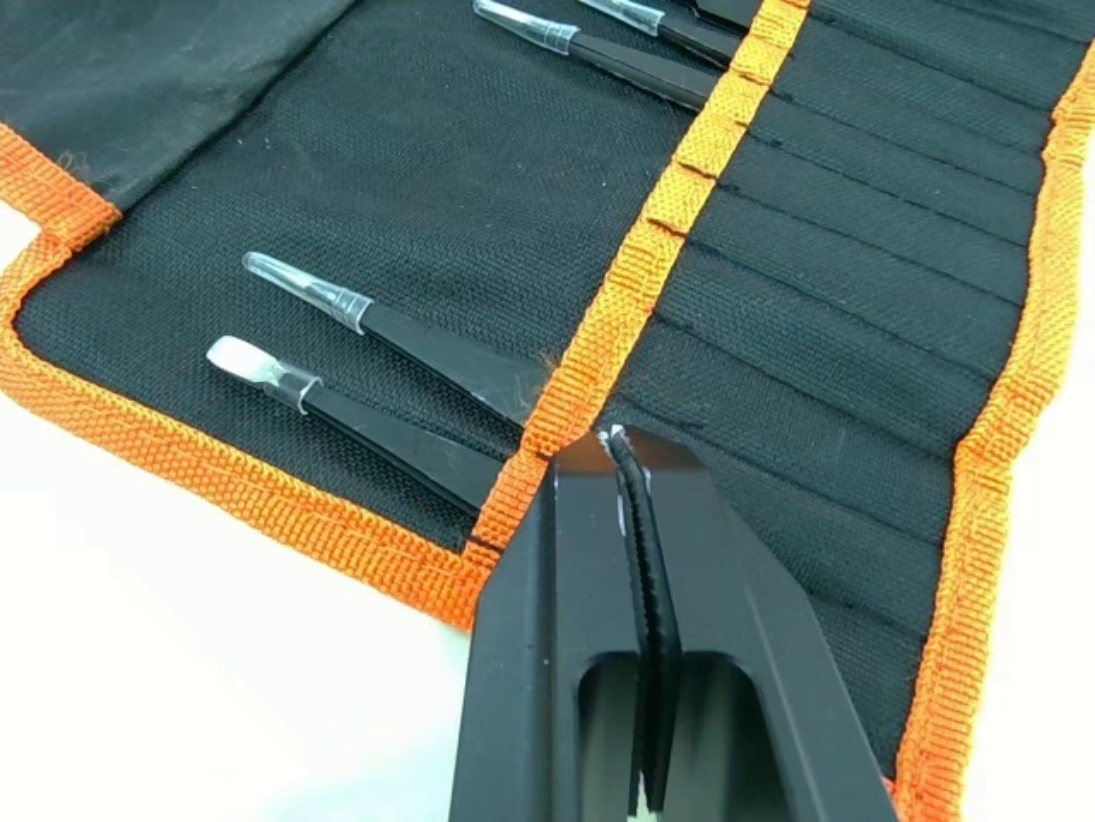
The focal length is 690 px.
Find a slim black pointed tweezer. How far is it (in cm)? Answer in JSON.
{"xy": [447, 466], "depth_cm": 10.3}
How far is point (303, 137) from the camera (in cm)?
13.3
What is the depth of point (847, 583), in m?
0.10
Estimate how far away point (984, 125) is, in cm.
14.0
